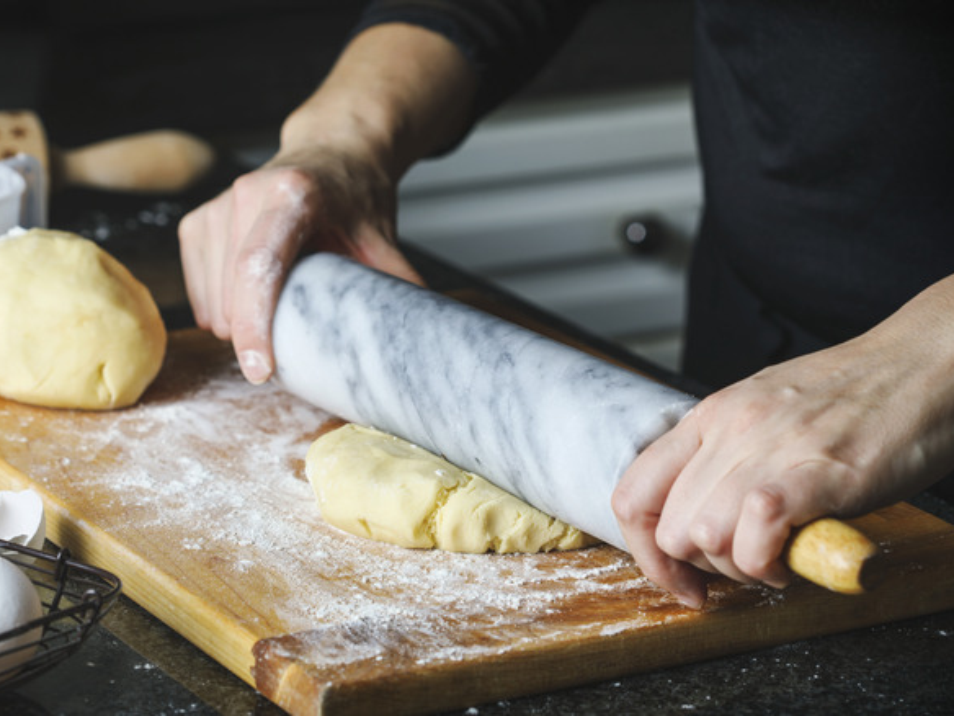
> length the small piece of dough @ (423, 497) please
about 130mm
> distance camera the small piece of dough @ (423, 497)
about 866mm
